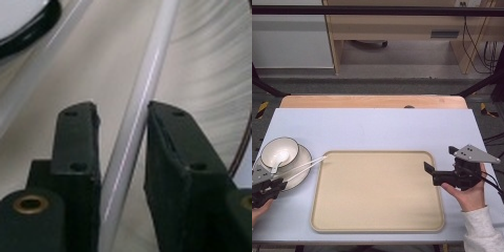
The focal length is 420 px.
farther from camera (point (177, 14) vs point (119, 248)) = Point (177, 14)
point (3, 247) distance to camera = 5.9 centimetres
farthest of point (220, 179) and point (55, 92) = Point (55, 92)
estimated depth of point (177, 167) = 7.8 centimetres
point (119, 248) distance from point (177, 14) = 8.9 centimetres
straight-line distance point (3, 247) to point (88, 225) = 2.0 centimetres
